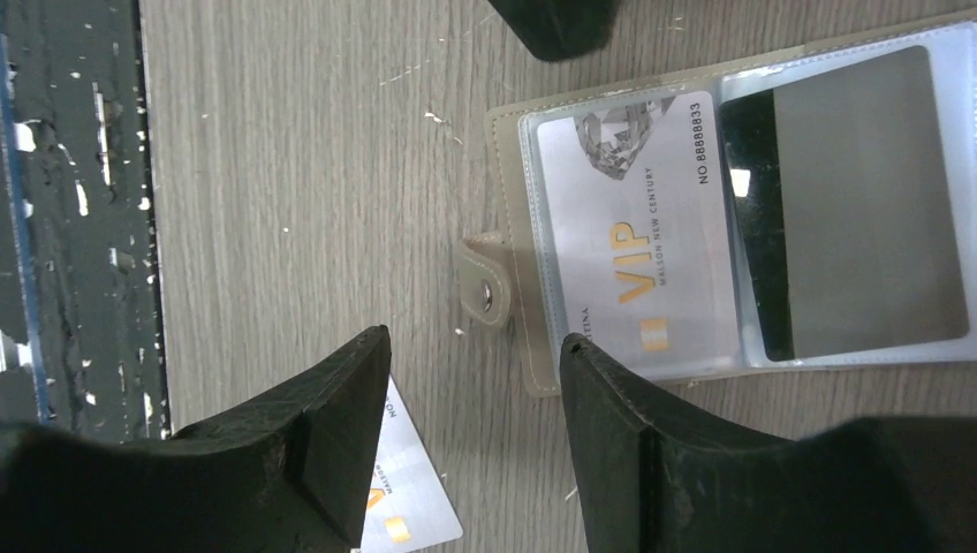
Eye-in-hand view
- Taking horizontal pixel position as a number rising toward the right, does the grey card seen at <873, 258> score higher than the white VIP card seen at <629, 156>?
- yes
- Hauling the white VIP card seen at <629, 156> over to the grey card seen at <873, 258>, which side of the white VIP card seen at <629, 156> is the leading side, right or left?
- right
